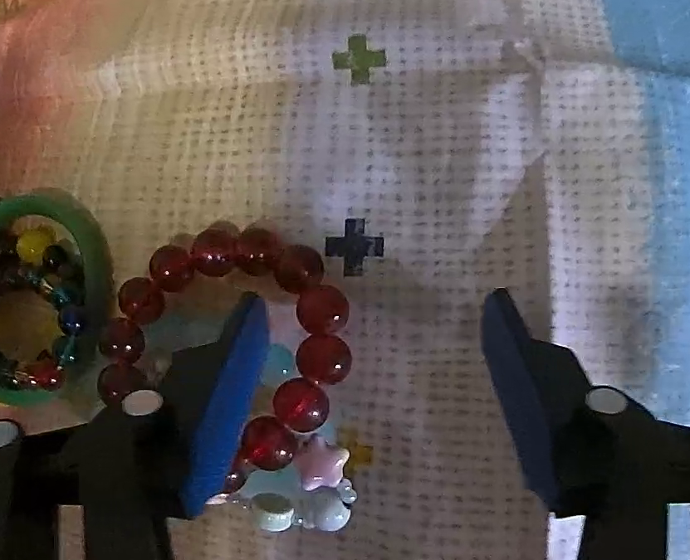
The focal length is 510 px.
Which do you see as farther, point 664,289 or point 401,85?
point 401,85

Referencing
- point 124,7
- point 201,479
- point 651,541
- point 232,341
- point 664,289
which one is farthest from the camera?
point 124,7

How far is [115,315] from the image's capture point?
149 millimetres

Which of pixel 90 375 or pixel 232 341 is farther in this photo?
pixel 90 375

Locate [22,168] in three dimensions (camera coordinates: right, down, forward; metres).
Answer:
(-0.127, -0.037, 0.167)

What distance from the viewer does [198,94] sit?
0.155 m

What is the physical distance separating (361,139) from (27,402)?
0.444 feet

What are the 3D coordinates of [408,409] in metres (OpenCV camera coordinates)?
(0.016, 0.034, 0.129)

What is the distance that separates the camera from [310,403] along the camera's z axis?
11.8cm

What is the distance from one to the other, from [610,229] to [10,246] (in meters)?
0.198

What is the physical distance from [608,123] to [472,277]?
60 millimetres

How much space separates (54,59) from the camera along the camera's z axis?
172 mm

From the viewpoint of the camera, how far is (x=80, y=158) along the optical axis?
16.1cm

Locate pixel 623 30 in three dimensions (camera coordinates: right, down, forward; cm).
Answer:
(9.3, -8.0, 13.6)

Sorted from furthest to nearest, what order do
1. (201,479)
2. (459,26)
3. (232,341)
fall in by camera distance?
(459,26)
(232,341)
(201,479)

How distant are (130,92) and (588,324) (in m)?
0.164

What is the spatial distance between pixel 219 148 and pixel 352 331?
6.8cm

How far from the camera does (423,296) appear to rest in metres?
0.133

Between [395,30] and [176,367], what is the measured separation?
117 millimetres

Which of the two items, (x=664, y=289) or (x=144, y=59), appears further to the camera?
(x=144, y=59)

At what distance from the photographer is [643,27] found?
0.443ft

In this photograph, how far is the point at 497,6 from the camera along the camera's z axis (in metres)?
0.142

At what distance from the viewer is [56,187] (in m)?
0.162
